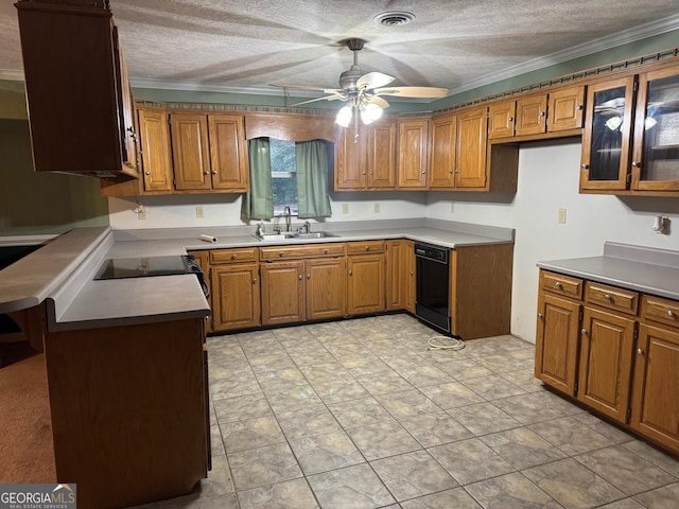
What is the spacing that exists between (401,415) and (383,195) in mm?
2989

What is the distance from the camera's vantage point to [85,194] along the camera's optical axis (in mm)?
4352

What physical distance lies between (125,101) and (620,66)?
3035mm

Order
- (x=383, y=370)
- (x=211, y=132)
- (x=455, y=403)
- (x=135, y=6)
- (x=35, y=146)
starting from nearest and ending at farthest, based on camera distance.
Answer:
1. (x=35, y=146)
2. (x=135, y=6)
3. (x=455, y=403)
4. (x=383, y=370)
5. (x=211, y=132)

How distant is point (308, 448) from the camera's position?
251 cm

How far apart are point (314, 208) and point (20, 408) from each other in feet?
10.0

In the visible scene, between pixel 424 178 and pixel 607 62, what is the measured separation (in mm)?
1999

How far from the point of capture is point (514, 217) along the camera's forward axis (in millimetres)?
4180

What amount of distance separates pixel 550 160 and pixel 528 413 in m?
2.03

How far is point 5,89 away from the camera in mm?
3938

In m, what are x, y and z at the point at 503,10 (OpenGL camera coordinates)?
(0.92, 1.37, -2.59)

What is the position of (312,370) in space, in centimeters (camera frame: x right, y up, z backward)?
(-21, -89, -354)

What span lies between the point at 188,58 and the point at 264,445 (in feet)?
9.33

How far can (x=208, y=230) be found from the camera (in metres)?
4.67

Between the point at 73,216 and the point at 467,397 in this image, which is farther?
the point at 73,216

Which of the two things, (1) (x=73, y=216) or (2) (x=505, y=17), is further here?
(1) (x=73, y=216)

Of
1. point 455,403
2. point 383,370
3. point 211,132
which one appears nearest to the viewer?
point 455,403

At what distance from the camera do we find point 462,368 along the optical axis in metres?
3.55

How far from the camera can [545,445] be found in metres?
2.50

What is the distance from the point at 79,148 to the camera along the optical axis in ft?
6.29

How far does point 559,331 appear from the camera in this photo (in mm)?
2959

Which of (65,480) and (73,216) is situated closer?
(65,480)

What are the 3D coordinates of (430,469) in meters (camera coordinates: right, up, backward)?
(0.45, -1.07, -2.31)
